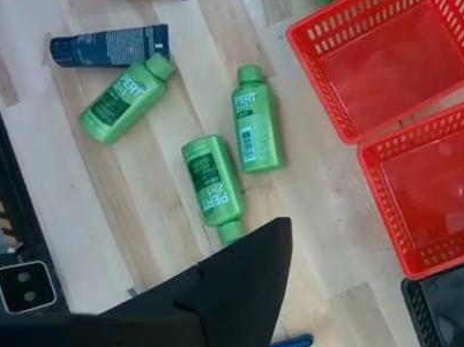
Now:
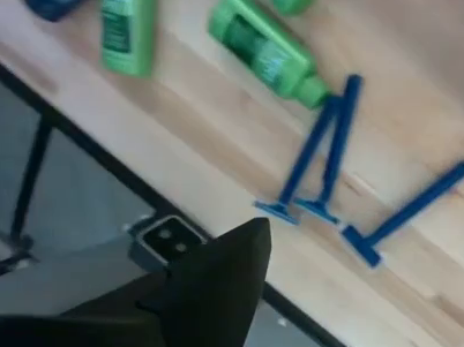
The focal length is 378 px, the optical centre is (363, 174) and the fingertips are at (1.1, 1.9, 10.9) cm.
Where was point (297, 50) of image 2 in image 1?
[237, 199]
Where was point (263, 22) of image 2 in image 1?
[225, 167]
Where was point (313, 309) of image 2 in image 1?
out of view
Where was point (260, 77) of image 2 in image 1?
[199, 200]
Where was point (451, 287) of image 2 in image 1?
out of view
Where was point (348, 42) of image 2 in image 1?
[274, 210]
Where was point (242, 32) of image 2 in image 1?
[207, 167]
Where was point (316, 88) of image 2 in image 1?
[235, 230]
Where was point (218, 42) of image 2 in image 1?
[184, 159]
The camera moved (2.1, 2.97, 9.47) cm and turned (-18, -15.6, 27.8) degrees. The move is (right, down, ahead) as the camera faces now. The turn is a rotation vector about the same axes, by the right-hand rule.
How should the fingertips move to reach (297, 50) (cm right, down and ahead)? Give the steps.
Same point in image 1: (237, 199)
Lens distortion: small
Without the rotation = (237, 199) rotated by (18, 15.6, -27.8) degrees = (337, 114)
Shift in y = 114 - 50 = 64 px
Pixels from centre = 114 - 174 = -60 px
Depth = (focal length · move down - pixels from centre · move ahead) / shift = (378 · 2.97 - (-60) · 9.47) / 64 = (1122.66 - (-568.2)) / 64 = 1690.86 / 64 = 26.4 cm
Right of the camera = (x - centre x) · depth / focal length = (297 - 363) · 26.4 / 378 = -4.6 cm
Down from the camera = (y - centre y) · depth / focal length = (50 - 174) · 26.4 / 378 = -8.7 cm
Offset = (right, down, depth) - fingertips = (-4.6, -8.7, 26.4) - (1.1, 1.9, 10.9) = (-5.7, -10.6, 15.5) cm
Between the fingers? no
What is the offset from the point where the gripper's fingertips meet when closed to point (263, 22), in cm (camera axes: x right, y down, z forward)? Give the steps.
Same point in image 1: (225, 167)
Lens distortion: small
Without the rotation = (225, 167) rotated by (18, 15.6, -27.8) degrees = (312, 93)
Shift in y = 93 - 22 = 71 px
Pixels from centre = 93 - 174 = -81 px
Depth = (focal length · move down - pixels from centre · move ahead) / shift = (378 · 2.97 - (-81) · 9.47) / 71 = (1122.66 - (-767.07)) / 71 = 1889.73 / 71 = 26.6 cm
Right of the camera = (x - centre x) · depth / focal length = (263 - 363) · 26.6 / 378 = -7.0 cm
Down from the camera = (y - centre y) · depth / focal length = (22 - 174) · 26.6 / 378 = -10.7 cm
Offset = (right, down, depth) - fingertips = (-7.0, -10.7, 26.6) - (1.1, 1.9, 10.9) = (-8.1, -12.6, 15.7) cm
Between the fingers? no
